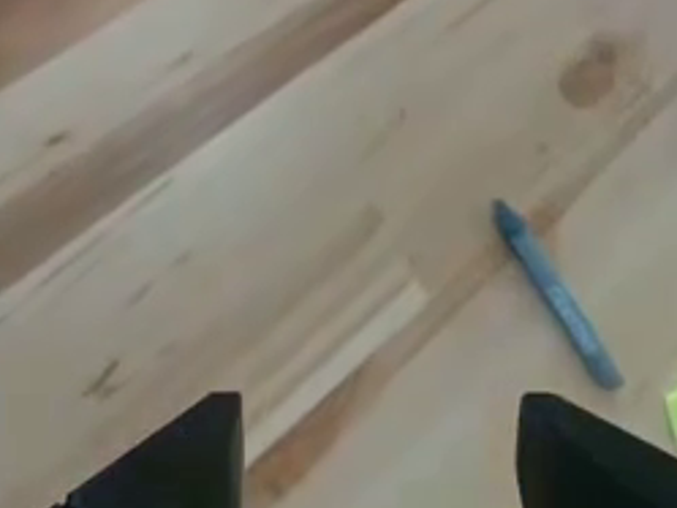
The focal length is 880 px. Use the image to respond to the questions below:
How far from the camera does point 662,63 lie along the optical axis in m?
0.356

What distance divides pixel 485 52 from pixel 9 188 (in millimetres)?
169

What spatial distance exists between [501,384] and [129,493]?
10.04 inches

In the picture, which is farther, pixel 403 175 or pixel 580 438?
pixel 403 175

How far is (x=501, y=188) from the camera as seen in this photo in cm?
31.8

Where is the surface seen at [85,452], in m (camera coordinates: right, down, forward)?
(-0.072, 0.057, 0.247)

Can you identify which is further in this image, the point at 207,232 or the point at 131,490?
the point at 207,232

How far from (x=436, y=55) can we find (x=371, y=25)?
2.7cm

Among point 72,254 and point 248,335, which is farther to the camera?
point 248,335

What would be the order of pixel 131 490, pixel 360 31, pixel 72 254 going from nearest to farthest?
pixel 131 490 < pixel 72 254 < pixel 360 31

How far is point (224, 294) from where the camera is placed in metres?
0.268

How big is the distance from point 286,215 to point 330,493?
91 millimetres

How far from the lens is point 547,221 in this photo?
328 mm

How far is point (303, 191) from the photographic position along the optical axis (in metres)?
0.281

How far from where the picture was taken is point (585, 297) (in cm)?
33.6

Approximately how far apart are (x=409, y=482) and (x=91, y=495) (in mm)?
235

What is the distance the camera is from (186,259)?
0.861 ft

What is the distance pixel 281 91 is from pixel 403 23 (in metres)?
0.052

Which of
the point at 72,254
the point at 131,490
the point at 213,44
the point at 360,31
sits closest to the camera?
the point at 131,490

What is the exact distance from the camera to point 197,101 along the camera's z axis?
0.265 meters

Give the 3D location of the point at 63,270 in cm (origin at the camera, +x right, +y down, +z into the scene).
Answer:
(-7.7, 0.5, 24.6)

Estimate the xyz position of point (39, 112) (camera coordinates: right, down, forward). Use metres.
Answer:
(-0.083, -0.039, 0.244)

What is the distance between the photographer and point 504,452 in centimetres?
31.7
